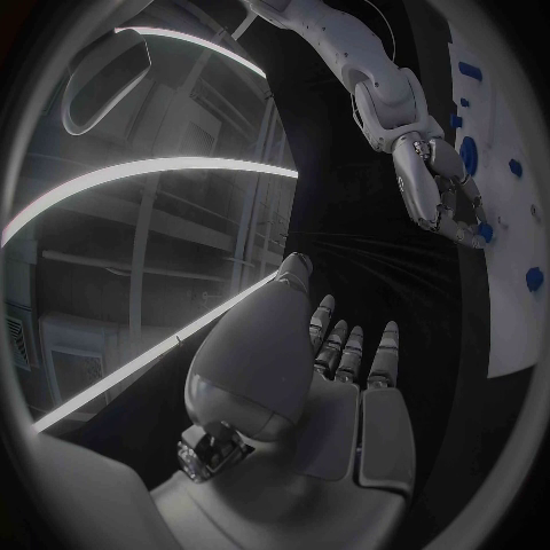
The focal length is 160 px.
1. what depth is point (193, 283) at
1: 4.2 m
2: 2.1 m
2
